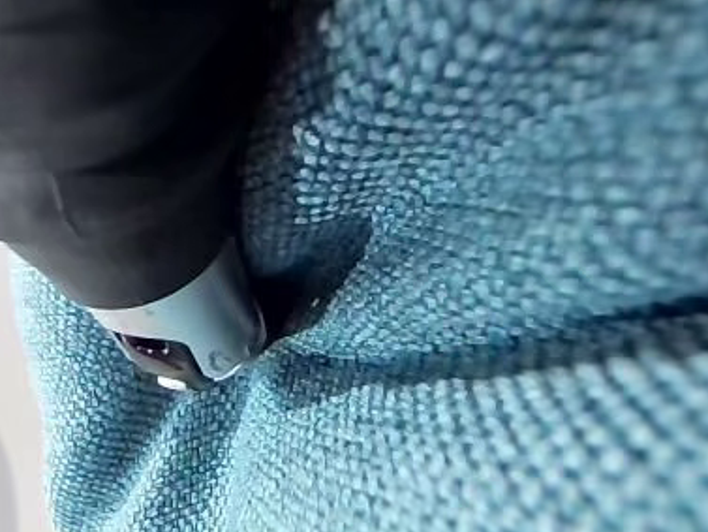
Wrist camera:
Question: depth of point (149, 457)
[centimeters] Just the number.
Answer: 10.8

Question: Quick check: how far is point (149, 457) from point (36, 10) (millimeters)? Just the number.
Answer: 88

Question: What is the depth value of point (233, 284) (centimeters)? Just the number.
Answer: 8.2

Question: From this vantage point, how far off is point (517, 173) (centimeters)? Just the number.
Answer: 6.0

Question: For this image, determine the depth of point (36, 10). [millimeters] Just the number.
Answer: 44

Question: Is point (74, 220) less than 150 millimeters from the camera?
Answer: yes

